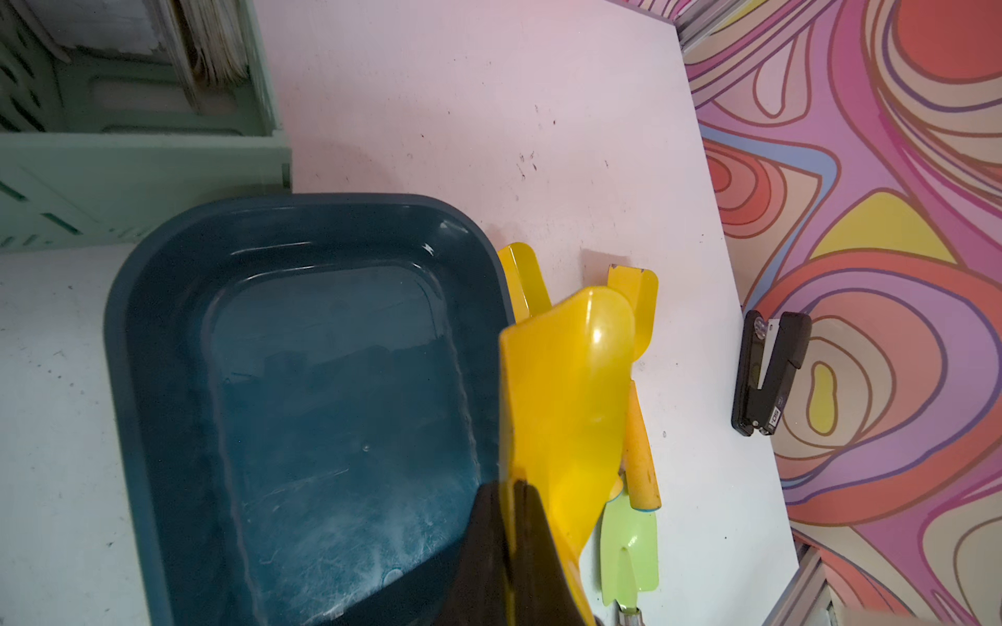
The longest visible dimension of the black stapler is 5 inches.
